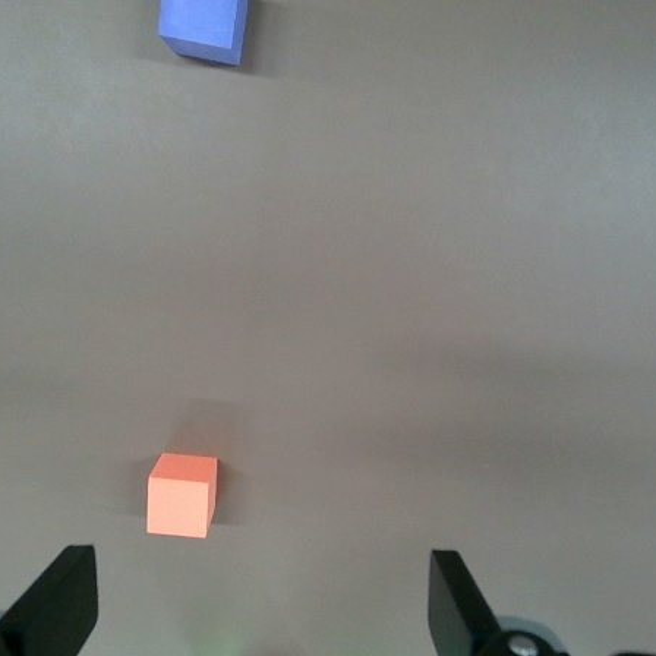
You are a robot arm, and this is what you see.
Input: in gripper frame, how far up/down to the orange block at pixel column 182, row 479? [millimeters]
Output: Move 109 millimeters down.
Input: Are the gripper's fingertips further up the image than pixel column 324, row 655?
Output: Yes.
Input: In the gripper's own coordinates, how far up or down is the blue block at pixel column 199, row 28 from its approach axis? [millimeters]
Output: It's 285 millimeters up in the gripper's frame.
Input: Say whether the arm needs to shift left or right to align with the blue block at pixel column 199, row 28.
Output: The answer is left.
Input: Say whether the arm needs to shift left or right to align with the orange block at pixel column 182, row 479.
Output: The answer is left.
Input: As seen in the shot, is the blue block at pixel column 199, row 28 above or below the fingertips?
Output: In the shot, the blue block at pixel column 199, row 28 is above the fingertips.
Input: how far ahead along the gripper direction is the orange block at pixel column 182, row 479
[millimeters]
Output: Around 383 millimeters forward.
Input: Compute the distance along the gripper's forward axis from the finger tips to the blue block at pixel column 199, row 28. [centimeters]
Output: Close to 32.2 centimeters.
